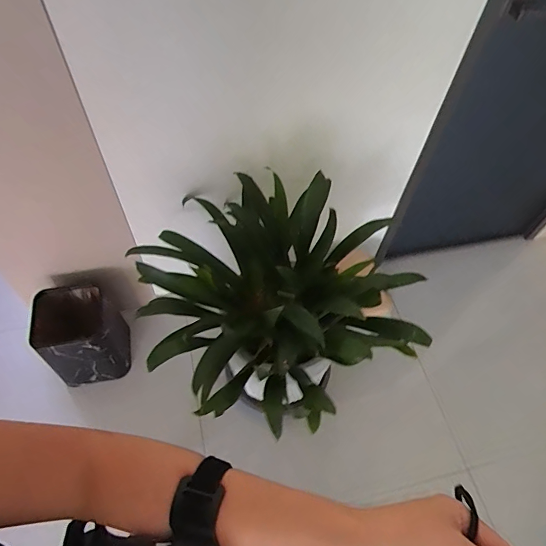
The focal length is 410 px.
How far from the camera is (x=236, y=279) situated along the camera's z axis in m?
1.091

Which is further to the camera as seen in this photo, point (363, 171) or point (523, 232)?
point (523, 232)

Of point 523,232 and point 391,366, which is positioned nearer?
point 523,232

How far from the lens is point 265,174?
107.9cm

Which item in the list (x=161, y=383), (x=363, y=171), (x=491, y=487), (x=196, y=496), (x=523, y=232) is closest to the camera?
(x=196, y=496)

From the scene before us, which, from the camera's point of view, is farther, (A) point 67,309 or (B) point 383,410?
(B) point 383,410

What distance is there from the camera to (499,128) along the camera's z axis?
1.407 meters

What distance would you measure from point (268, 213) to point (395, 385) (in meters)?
1.488

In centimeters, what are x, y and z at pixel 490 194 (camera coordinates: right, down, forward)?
(83.9, -30.2, 159.0)

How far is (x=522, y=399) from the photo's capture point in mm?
1924

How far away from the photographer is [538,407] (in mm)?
1892

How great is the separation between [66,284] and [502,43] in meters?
1.493

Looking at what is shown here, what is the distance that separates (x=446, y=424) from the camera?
206.3 cm

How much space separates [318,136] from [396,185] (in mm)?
370

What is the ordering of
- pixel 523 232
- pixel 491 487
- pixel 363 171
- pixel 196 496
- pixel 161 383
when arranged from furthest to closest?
1. pixel 491 487
2. pixel 523 232
3. pixel 161 383
4. pixel 363 171
5. pixel 196 496

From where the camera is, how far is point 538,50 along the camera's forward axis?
1222 millimetres

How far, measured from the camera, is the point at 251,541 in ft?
0.957

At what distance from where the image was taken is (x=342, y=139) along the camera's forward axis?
110.0cm

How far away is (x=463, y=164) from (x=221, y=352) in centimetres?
116.2

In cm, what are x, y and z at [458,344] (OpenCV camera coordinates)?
(90.6, 35.0, 201.8)

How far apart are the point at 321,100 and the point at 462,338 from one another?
1.515 meters

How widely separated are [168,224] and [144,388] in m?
0.603

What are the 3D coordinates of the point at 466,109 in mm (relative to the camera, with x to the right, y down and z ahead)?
(625, -531, 1334)
